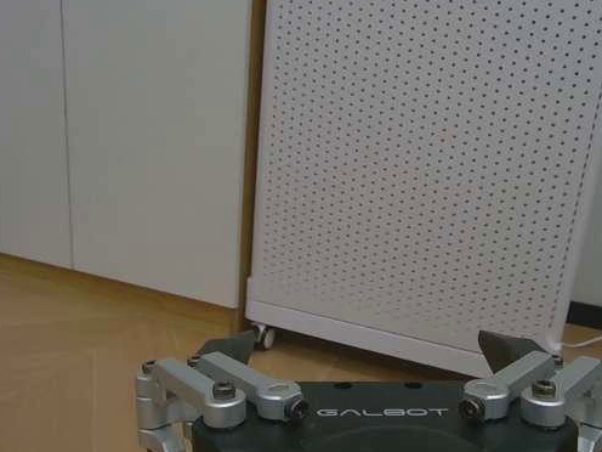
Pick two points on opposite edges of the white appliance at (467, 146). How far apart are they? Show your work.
Physical size ≈ 51.6 cm
Edges: (261, 133), (600, 156)
Apparent size = √((600 − 261)² + (156 − 133)²) = 340 px
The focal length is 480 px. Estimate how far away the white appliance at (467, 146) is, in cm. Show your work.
Distance from the camera = focal length × physical size ÷ apparent size = 480 × 51.6 ÷ 340 = 72.8 cm
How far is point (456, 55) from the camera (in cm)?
68.3
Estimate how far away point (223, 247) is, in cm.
86.1
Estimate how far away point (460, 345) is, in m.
0.771
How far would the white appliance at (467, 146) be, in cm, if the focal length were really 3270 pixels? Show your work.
Distance from the camera = focal length × physical size ÷ apparent size = 3270 × 51.6 ÷ 340 = 496.3 cm
